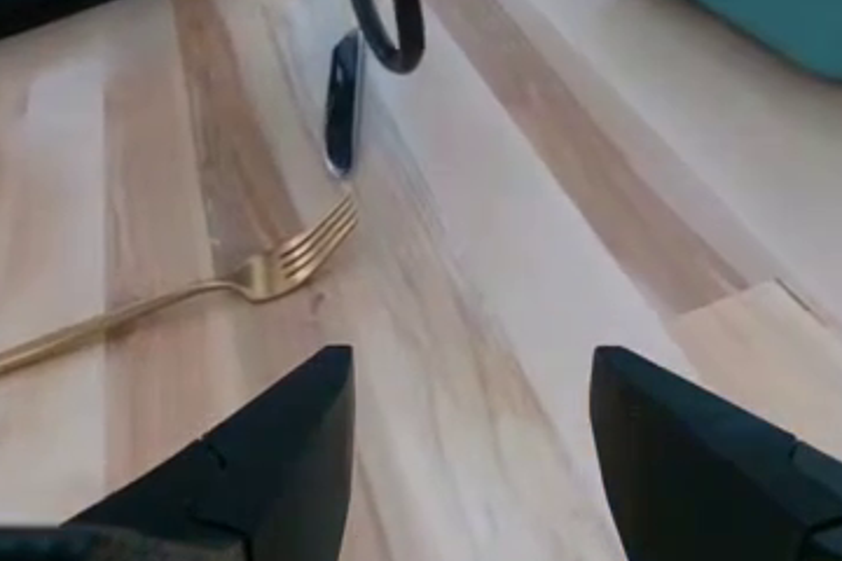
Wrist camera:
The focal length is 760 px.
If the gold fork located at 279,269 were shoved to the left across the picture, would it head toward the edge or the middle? the edge
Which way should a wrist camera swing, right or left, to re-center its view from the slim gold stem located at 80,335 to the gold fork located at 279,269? right
